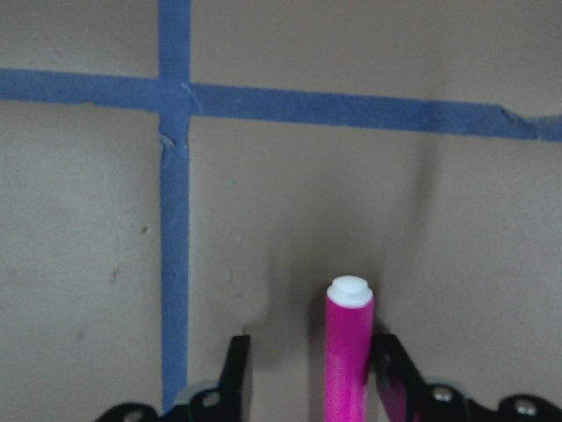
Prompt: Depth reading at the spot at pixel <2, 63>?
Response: ~0.132 m

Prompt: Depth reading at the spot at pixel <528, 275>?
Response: ~0.141 m

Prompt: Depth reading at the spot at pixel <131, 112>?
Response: ~0.134 m

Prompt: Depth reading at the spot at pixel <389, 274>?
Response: ~0.144 m

